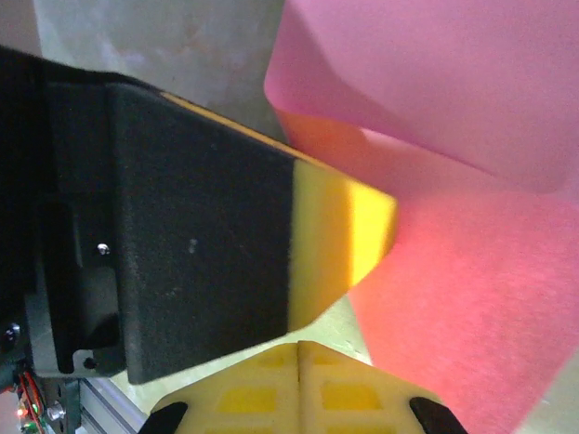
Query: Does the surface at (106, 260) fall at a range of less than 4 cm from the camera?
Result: No.
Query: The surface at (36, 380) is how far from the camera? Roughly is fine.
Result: 29 cm.
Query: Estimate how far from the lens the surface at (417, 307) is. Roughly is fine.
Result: 10 cm.
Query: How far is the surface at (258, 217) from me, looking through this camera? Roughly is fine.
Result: 7 cm.
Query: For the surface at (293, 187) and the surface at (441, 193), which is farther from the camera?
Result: The surface at (441, 193).
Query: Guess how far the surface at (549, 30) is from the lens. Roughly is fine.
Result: 7 cm.
